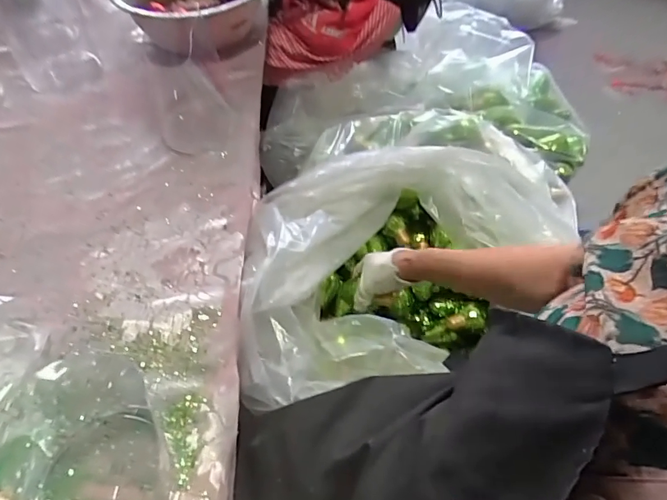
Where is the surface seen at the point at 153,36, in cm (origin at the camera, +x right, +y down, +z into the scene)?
(-32.3, -38.3, 75.5)

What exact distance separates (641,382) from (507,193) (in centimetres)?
52.2

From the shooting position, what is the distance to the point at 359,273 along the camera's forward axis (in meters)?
0.67

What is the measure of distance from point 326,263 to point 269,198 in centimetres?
13.2

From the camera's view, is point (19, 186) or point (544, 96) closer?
point (19, 186)

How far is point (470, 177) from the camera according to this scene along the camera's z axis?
67.9cm

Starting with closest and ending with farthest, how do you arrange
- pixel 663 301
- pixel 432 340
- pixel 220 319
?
pixel 663 301, pixel 220 319, pixel 432 340

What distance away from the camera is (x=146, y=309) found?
1.585 ft

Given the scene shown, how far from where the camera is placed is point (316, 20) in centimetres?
100.2

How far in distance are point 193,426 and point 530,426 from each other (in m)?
0.32

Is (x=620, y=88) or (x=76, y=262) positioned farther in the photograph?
(x=620, y=88)

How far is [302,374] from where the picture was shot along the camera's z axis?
0.54 metres

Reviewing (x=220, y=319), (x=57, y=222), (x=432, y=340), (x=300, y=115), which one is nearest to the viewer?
(x=220, y=319)

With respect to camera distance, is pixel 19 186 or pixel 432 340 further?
pixel 432 340

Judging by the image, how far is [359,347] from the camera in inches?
21.98

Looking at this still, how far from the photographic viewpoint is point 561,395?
19.1 cm

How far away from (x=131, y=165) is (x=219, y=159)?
0.417ft

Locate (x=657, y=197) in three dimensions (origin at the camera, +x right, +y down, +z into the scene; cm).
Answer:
(18.0, -3.0, 25.9)

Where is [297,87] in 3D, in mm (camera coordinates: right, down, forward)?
(-91, -402, 1070)

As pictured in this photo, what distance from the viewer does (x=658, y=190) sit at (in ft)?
0.85

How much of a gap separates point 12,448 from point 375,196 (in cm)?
55.2

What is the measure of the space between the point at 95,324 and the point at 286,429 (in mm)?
239

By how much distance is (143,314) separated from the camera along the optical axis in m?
0.48
